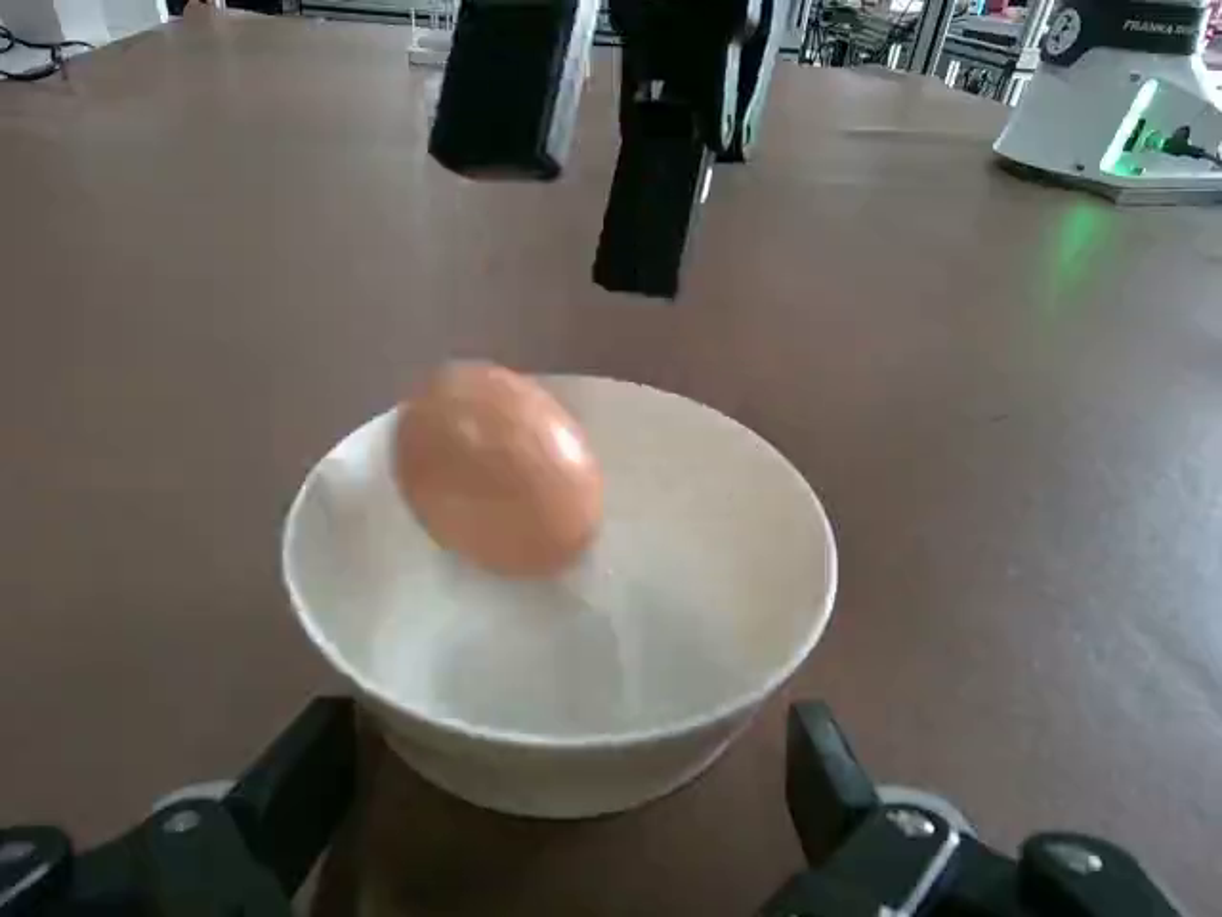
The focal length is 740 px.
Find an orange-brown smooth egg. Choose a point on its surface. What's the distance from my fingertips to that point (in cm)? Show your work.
Where the fingertips would meet: pixel (575, 709), depth ~ 15.6 cm
Orange-brown smooth egg: pixel (495, 469), depth ~ 16.9 cm
Ahead = object depth - fingertip depth = 16.9 - 15.6 = 1.3 cm
Right of the fingertips ~ -1.9 cm
Down from the fingertips ~ -5.1 cm
Straight-line distance = sqrt(ahead**2 + right**2 + down**2) = sqrt(1.3**2 + (-1.9)**2 + (-5.1)**2) = 5.6 cm
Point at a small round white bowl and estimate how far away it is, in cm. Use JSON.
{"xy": [613, 719], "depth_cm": 16.9}
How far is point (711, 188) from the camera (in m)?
0.569
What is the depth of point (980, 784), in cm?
17.0
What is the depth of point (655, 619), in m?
0.188
